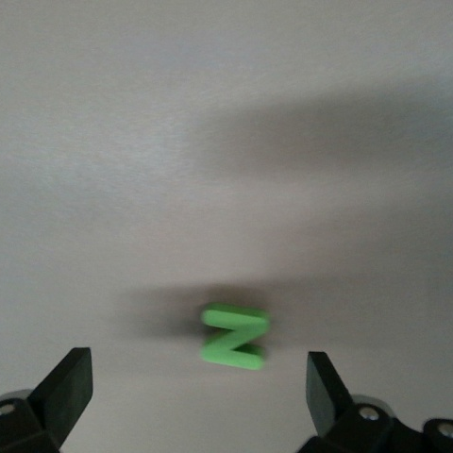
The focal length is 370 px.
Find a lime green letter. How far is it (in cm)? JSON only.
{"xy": [234, 337], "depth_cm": 18.2}
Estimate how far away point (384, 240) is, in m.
0.17
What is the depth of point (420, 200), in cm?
16.3
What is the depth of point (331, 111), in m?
0.16
